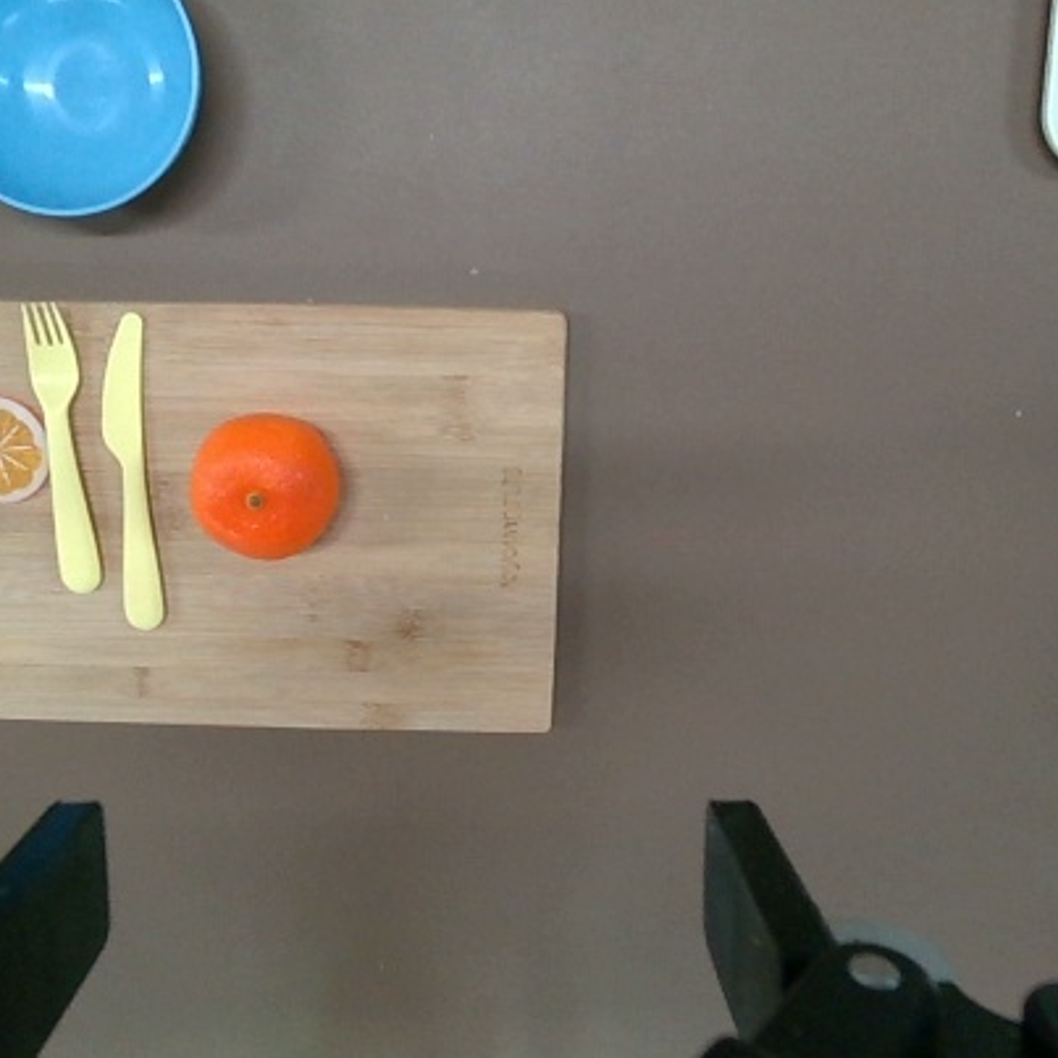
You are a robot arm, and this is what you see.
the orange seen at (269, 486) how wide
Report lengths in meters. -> Around 0.075 meters across.
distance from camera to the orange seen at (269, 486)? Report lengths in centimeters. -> 49.7 centimeters.
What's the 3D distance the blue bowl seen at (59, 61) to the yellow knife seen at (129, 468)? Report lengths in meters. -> Close to 0.213 meters.
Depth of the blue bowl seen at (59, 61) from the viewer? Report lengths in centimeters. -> It's roughly 51.4 centimeters from the lens.
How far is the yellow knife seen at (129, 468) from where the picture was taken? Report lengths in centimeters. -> 55.1 centimeters from the camera.
